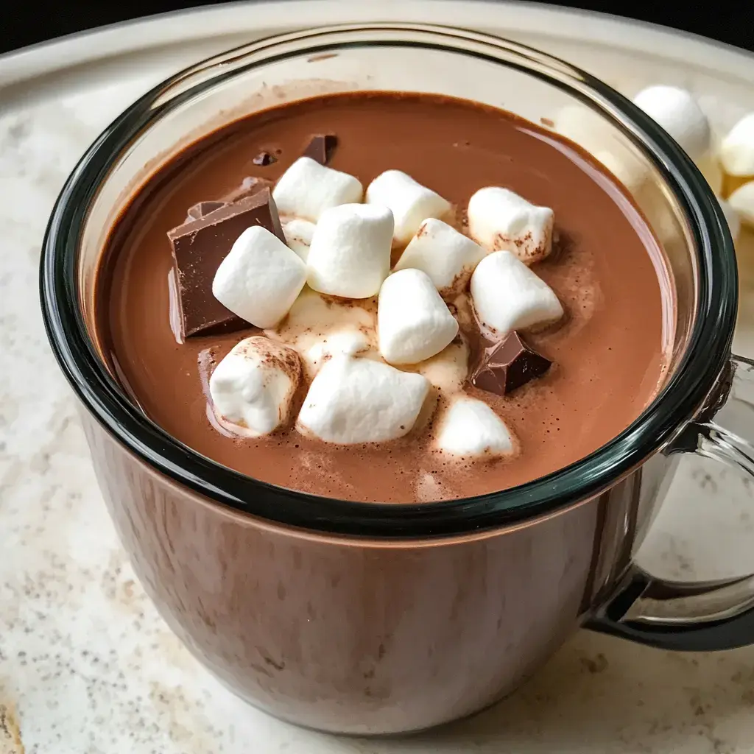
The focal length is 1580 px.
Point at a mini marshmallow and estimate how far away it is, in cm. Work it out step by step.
Location: (361, 401)
Edges: (301, 409), (428, 394)
Apparent size = sqrt((428 - 301)**2 + (409 - 394)**2) = 128 px
Real size ~ 1.7 cm
Depth = focal length * real size / apparent size = 1580 * 1.7 / 128 = 21.0 cm
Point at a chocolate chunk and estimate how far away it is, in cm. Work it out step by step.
Location: (208, 258)
Edges: (184, 336), (262, 188)
Apparent size = sqrt((262 - 184)**2 + (336 - 188)**2) = 167 px
Real size ~ 2.5 cm
Depth = focal length * real size / apparent size = 1580 * 2.5 / 167 = 23.7 cm
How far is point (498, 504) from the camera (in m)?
0.19
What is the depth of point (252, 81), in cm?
26.7
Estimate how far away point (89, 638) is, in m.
0.27
